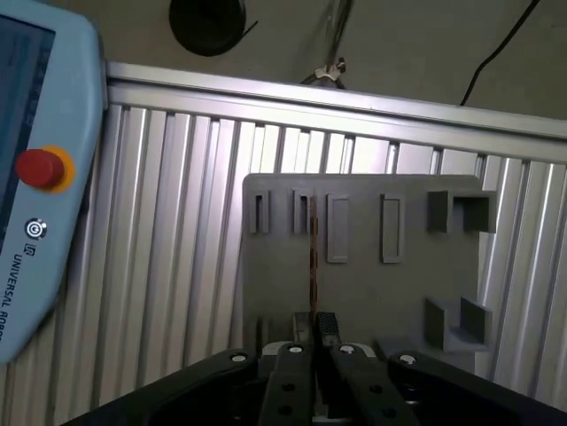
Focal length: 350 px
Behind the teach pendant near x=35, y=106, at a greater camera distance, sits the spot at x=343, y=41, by 802 mm.
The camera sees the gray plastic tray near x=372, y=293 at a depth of 305 mm.
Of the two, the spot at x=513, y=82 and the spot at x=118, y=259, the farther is the spot at x=513, y=82.
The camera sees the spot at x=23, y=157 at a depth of 255 mm.
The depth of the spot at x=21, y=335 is 284 mm.
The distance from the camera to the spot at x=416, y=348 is 305 mm.
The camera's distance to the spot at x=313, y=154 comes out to 307 mm.
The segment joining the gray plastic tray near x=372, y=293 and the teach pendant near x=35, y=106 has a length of 316 mm.
